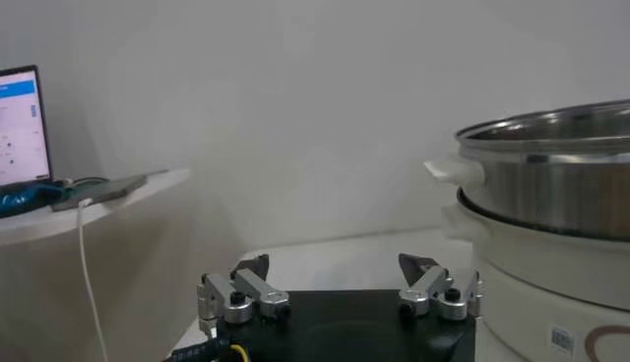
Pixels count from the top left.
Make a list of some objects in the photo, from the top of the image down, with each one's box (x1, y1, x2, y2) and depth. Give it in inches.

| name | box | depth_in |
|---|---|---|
| laptop | [0, 65, 52, 190] | 25.8 |
| gray flat device | [51, 175, 148, 211] | 16.3 |
| white cable | [77, 199, 108, 362] | 14.6 |
| white electric pot | [475, 260, 630, 362] | 11.5 |

